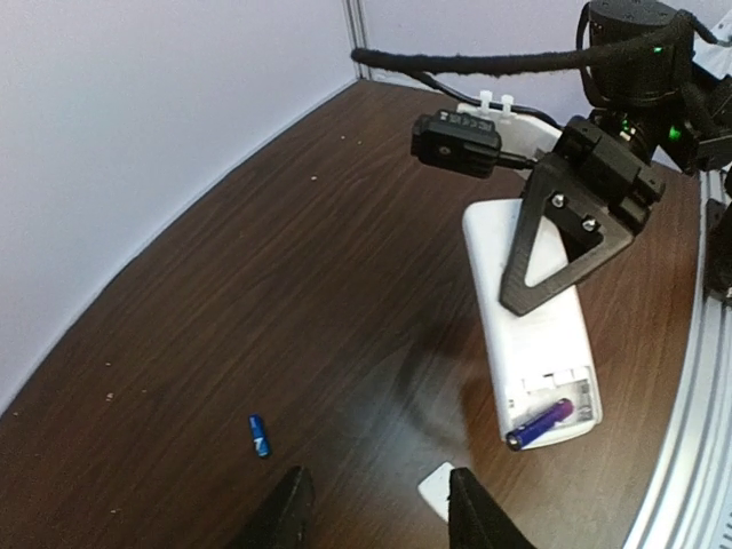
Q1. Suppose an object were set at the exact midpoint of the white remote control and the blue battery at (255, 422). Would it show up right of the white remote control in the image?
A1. no

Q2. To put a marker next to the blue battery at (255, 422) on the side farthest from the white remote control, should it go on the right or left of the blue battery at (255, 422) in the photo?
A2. left

